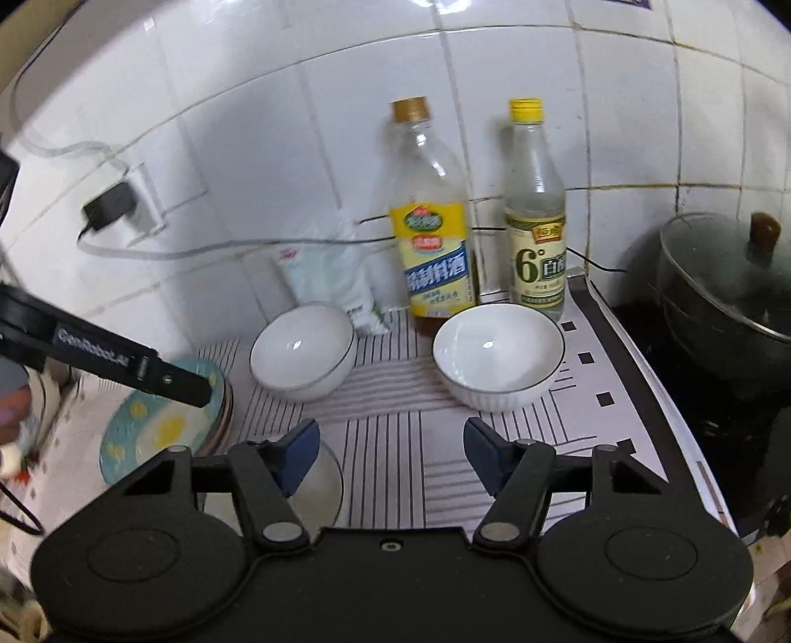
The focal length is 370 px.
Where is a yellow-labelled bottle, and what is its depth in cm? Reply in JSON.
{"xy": [426, 184], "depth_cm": 32.7}
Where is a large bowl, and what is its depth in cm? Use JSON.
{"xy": [498, 355], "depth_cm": 36.7}
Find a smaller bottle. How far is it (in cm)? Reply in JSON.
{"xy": [534, 193], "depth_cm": 31.8}
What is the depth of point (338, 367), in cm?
35.1
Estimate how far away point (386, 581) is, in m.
0.046
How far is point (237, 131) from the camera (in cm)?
34.5
